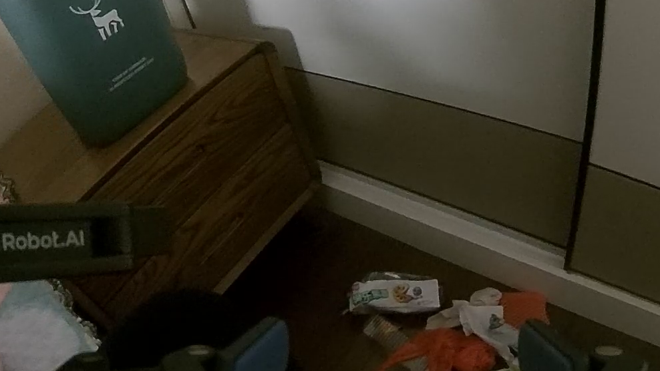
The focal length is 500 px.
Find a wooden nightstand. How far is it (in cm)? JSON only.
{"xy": [216, 157], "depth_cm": 75.3}
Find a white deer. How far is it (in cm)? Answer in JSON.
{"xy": [109, 22], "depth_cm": 53.3}
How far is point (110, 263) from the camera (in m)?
0.111
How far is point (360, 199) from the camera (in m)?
0.980
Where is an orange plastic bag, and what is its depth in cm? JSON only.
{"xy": [443, 357], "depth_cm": 78.4}
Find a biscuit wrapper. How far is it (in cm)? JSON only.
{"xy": [395, 293], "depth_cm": 87.0}
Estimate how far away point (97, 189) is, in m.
0.585
